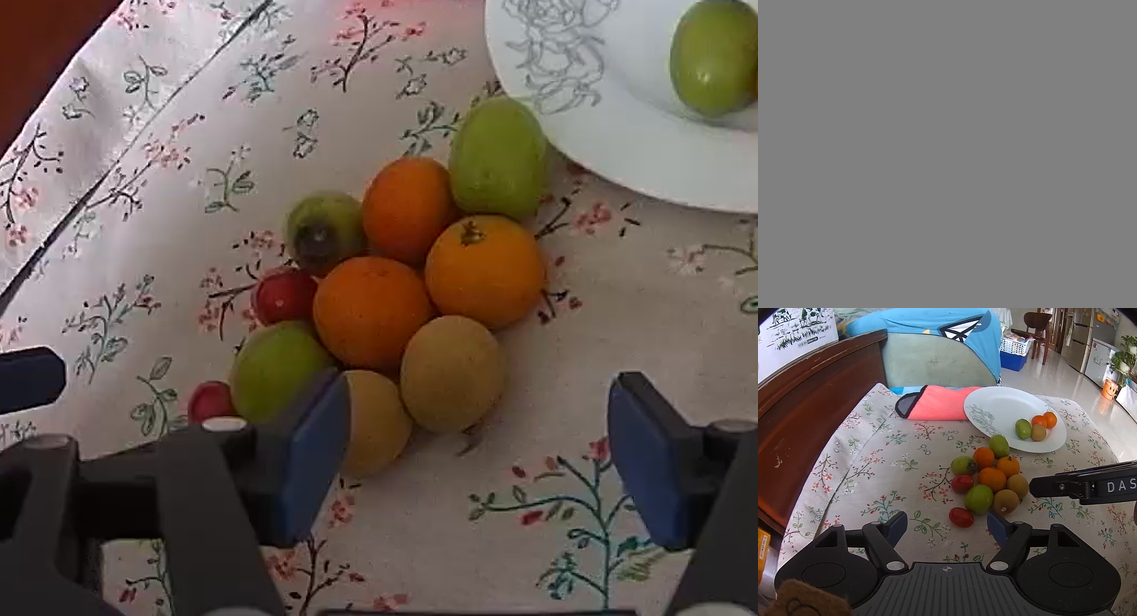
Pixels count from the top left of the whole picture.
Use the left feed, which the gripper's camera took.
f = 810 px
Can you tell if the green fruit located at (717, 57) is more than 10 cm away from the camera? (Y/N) Y
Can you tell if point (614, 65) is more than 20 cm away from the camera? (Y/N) Y
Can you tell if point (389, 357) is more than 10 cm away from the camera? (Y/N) Y
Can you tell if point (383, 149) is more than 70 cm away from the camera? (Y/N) N
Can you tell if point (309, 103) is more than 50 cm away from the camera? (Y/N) N
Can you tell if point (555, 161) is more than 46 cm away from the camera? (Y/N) N
